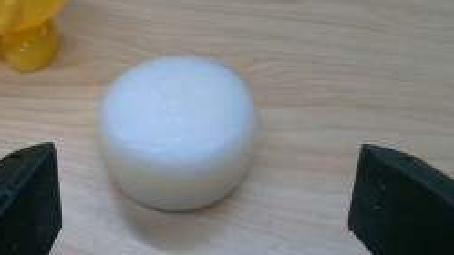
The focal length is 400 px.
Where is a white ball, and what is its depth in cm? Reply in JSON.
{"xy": [177, 121], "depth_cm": 14.9}
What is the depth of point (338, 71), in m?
0.220
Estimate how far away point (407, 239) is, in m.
0.080
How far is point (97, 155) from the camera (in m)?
0.190
